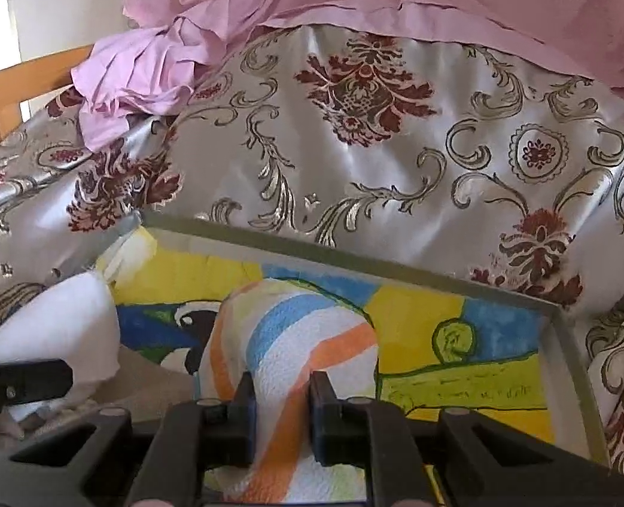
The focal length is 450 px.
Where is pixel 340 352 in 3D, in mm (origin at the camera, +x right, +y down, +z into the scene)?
(9, 31, 137)

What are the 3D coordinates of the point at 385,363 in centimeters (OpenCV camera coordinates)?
(4.9, 7.3, 28.6)

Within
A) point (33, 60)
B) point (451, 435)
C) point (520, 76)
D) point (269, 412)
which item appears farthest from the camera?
point (33, 60)

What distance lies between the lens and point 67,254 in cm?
29.4

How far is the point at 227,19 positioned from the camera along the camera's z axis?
672 mm

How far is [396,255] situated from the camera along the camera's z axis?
350 millimetres

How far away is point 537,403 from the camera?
10.57 inches

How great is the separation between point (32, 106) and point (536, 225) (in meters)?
0.644

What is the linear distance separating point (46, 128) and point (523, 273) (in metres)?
0.529

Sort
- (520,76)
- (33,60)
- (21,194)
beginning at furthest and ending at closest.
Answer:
(33,60) > (520,76) > (21,194)

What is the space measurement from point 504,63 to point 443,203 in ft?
0.758

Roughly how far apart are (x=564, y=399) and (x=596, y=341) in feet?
0.247

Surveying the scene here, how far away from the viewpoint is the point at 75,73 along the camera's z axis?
510mm

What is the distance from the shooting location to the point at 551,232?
33.2 cm

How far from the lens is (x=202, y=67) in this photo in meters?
0.621

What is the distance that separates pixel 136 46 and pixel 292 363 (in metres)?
0.634

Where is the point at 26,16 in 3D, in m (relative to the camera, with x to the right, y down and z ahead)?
(-0.830, -0.726, 0.981)

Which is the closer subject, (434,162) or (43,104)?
(434,162)

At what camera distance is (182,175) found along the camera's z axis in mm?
396

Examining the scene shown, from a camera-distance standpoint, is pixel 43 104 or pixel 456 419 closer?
pixel 456 419

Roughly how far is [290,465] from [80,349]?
0.136m

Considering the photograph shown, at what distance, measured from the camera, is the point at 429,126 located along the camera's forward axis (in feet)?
1.382

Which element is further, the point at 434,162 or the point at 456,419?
the point at 434,162
